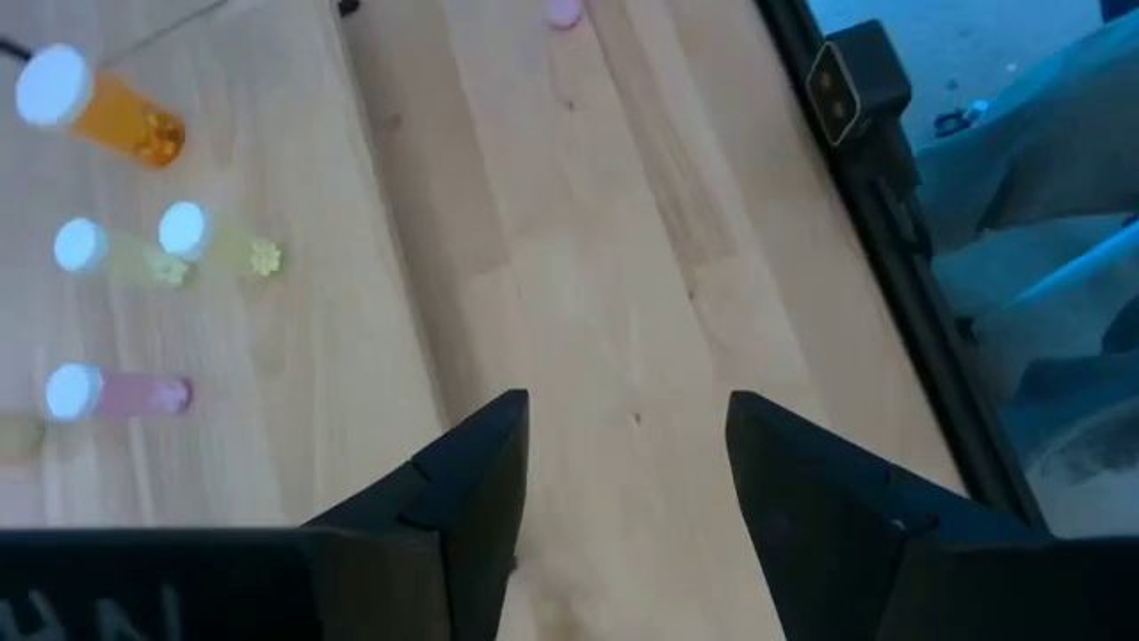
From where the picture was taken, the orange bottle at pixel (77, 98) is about 30.9 centimeters away.
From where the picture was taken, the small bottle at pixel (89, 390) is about 28.2 centimeters away.
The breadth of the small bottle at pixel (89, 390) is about 2.4 centimeters.
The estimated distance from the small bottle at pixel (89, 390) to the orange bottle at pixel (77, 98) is 16.0 centimeters.
